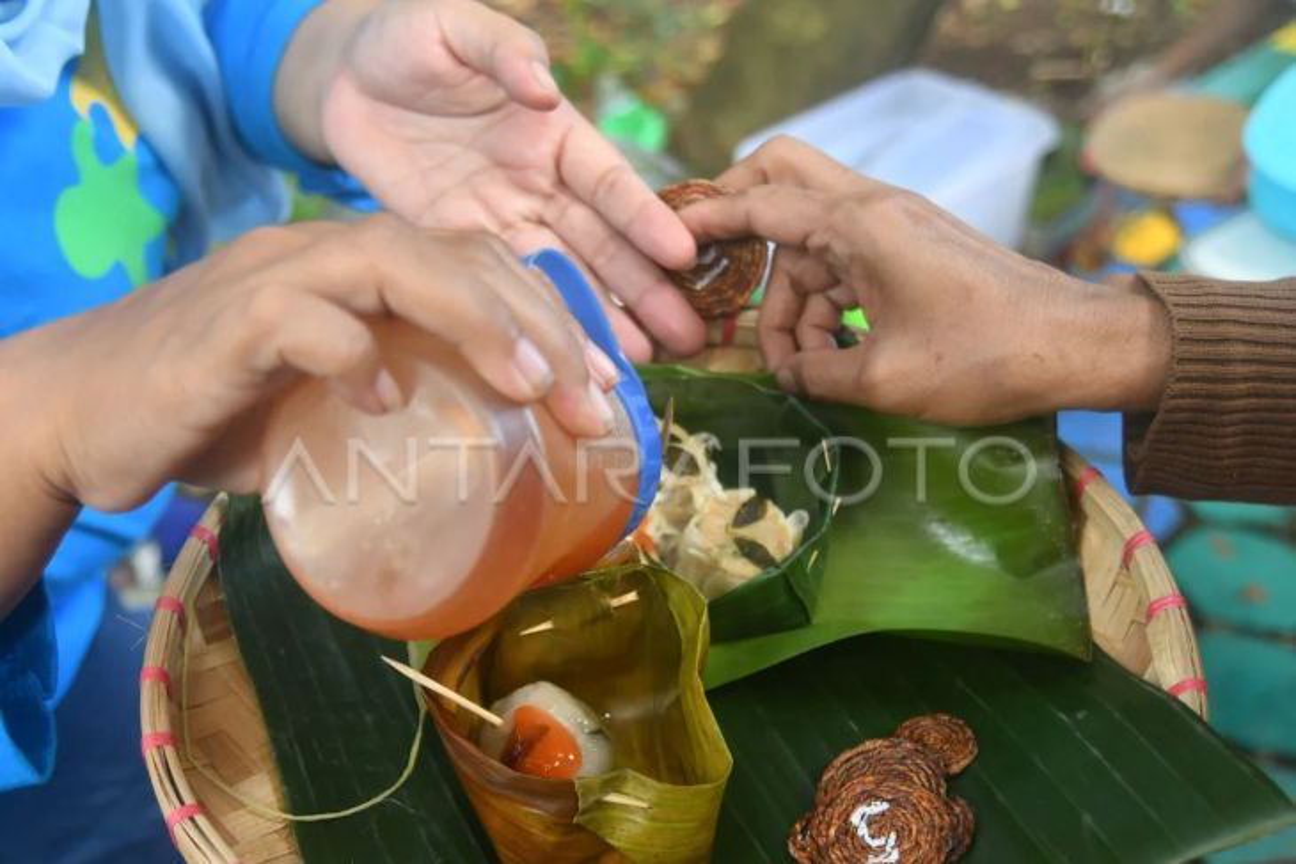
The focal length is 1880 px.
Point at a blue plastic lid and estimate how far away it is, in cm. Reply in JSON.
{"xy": [613, 348], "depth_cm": 61.6}
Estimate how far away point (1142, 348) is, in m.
0.72
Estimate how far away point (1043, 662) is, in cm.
70.7
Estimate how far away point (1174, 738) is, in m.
0.66
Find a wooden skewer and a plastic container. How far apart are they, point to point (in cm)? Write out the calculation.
Wooden skewer: at (444, 691), depth ≈ 62.9 cm
Plastic container: at (451, 486), depth ≈ 55.2 cm
Gap in the image plane ≈ 7.1 cm
Depth gap = 62.9 - 55.2 = 7.7 cm
Distance = √(gap in the image plane² + depth gap²) = √(7.1² + 7.7²) = 10.5 cm
